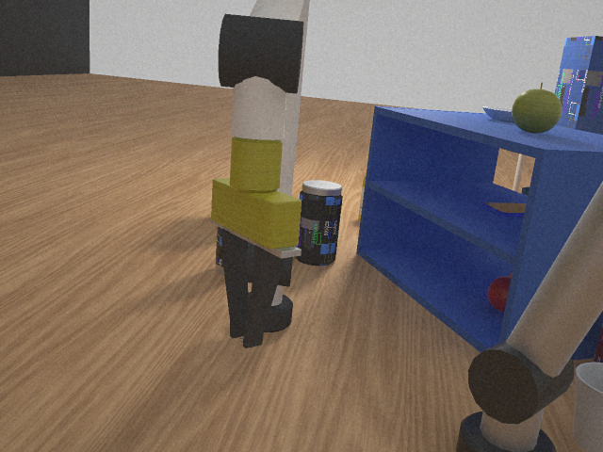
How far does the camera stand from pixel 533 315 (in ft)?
1.794

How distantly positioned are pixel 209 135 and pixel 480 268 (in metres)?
1.715

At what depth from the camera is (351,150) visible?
8.547 feet

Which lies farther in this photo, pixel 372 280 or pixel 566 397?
pixel 372 280

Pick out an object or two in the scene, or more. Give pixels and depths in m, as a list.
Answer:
- jar [319, 221]: 1.114 m

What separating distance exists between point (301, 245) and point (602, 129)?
0.718 meters

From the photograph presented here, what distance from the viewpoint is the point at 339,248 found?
49.76 inches

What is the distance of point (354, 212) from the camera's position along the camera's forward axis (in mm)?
1567

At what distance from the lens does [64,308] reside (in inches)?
34.28

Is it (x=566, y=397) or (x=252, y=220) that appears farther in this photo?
(x=566, y=397)

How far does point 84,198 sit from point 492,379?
45.26 inches

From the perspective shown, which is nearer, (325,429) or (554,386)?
(554,386)

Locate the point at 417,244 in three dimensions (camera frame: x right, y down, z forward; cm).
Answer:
(24.5, 3.9, 126.9)

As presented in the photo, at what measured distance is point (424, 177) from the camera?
4.023ft

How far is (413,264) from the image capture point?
1167 mm

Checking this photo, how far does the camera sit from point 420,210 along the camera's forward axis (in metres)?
1.006

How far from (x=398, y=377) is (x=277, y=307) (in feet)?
0.644

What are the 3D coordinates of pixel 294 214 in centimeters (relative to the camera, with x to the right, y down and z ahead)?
(-0.6, -1.0, 50.6)
